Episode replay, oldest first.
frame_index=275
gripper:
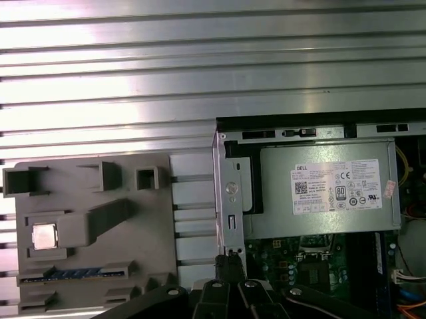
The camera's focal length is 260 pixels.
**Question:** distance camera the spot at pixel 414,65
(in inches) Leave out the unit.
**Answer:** 15.5

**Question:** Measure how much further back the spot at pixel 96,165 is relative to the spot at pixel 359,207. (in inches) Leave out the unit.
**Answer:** 4.5

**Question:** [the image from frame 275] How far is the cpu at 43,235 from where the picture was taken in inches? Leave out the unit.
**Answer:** 13.9

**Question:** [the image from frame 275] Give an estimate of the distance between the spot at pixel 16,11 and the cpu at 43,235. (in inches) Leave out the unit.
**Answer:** 13.0

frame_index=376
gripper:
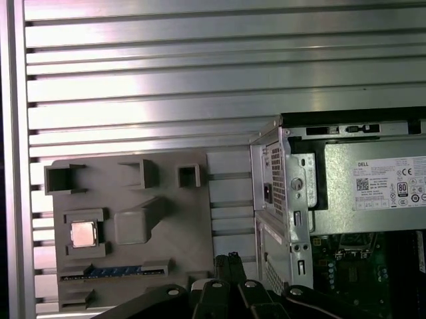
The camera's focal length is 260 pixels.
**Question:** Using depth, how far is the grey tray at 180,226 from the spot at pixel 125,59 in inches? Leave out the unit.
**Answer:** 10.0

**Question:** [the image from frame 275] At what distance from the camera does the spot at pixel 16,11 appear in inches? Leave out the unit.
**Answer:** 15.1

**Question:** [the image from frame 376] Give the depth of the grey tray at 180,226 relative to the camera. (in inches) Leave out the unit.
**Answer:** 14.6

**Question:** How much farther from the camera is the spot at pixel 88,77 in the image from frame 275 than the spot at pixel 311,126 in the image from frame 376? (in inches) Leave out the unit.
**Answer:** 6.7

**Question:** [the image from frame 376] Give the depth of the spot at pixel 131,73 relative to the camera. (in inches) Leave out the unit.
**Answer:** 15.1

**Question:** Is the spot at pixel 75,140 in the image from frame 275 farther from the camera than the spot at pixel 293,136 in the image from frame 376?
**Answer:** Yes.

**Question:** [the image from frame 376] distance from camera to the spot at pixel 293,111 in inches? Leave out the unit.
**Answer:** 15.1

